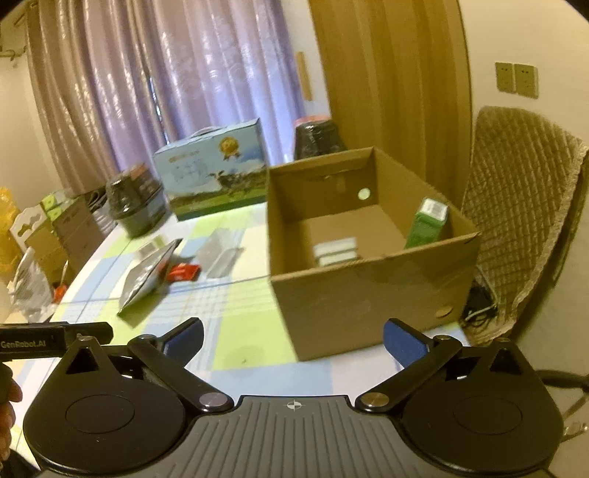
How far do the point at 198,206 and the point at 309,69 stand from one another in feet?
2.23

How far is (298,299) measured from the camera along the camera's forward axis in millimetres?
247

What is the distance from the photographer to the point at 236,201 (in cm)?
67.4

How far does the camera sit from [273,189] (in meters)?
0.48

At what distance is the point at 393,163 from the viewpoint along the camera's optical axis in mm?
413

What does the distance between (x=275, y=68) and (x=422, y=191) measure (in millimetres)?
1303

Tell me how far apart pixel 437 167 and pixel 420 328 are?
0.73m

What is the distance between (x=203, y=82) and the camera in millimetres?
1275

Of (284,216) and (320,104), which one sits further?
(320,104)

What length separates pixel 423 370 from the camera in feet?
0.22

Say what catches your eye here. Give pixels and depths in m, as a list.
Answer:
- green carton [427,222]: 0.252 m
- silver foil pouch [147,272]: 0.441 m
- quilted chair [523,221]: 0.517 m
- open cardboard box [367,290]: 0.247 m
- blue milk carton case [214,168]: 0.619 m
- red packet [183,272]: 0.475 m

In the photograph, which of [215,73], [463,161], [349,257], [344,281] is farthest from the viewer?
[215,73]

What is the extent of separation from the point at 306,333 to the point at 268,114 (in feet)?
4.62

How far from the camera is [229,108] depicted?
1357 mm

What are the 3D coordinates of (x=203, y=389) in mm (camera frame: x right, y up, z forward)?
(-22, -34, 60)

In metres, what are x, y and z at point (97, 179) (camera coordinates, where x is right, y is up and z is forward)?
(-1.368, 0.528, 1.525)

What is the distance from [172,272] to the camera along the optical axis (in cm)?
47.8

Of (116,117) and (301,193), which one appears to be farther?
(116,117)
